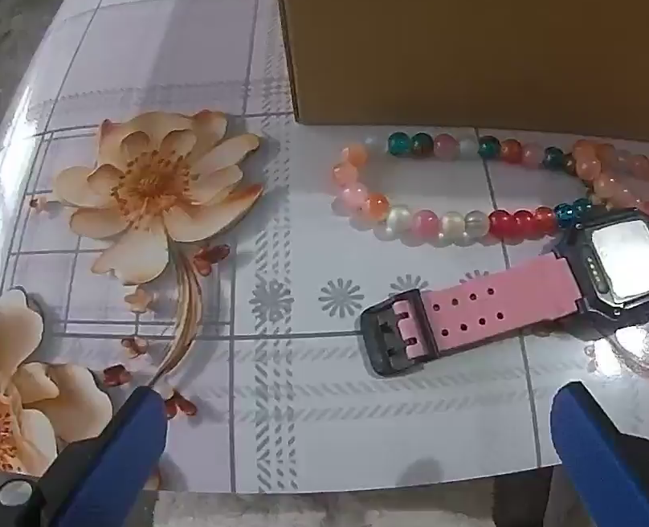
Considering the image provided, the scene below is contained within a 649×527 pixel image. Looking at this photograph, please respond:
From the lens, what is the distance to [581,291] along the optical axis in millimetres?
154

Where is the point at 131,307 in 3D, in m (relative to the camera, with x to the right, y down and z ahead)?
(-0.070, 0.016, 0.169)

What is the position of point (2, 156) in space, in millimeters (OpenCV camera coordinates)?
(-163, -53, 206)

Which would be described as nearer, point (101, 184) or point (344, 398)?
point (344, 398)

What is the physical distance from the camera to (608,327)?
15.6 centimetres

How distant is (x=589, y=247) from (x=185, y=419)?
151mm

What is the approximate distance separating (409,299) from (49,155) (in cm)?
17.3

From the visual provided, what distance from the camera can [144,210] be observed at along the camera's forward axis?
0.186m

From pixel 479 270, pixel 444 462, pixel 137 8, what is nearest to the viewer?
pixel 444 462

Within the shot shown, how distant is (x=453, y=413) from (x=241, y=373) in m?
0.071

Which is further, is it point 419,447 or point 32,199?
point 32,199

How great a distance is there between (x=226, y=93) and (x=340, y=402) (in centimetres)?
14.4

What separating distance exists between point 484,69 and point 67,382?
0.193 m

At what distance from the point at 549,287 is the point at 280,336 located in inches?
3.69

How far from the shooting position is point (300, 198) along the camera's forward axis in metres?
0.188

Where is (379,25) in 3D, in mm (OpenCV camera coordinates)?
(18, -81, 154)

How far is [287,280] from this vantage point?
0.174 metres

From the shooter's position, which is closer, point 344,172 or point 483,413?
point 483,413

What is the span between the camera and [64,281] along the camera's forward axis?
173mm

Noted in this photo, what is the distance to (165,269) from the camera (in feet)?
0.576

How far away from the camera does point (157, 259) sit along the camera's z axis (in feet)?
0.580

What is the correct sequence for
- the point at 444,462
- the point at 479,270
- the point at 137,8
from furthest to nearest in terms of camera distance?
the point at 137,8 → the point at 479,270 → the point at 444,462

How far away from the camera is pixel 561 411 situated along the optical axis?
0.101 meters
